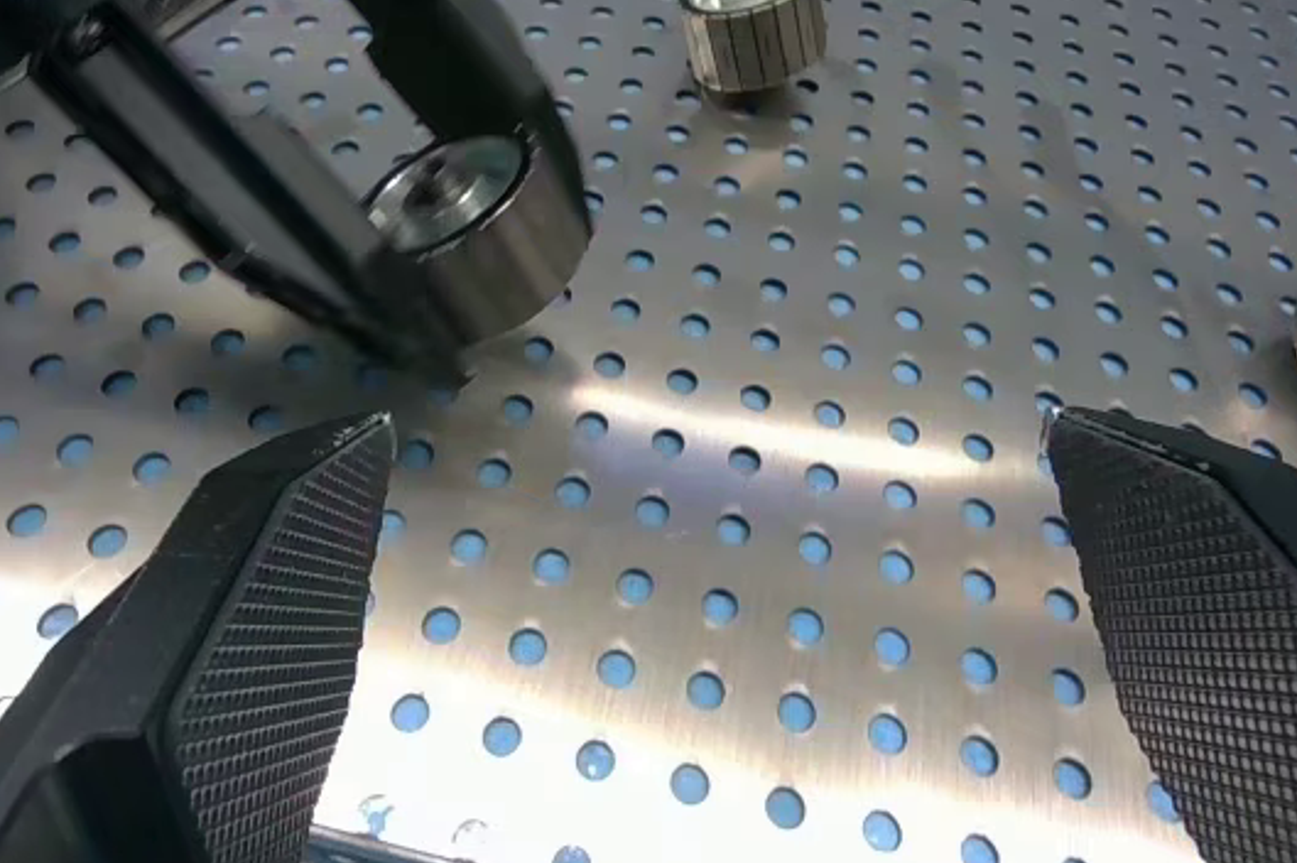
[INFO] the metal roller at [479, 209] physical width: 32 millimeters
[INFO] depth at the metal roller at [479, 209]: 180 millimeters
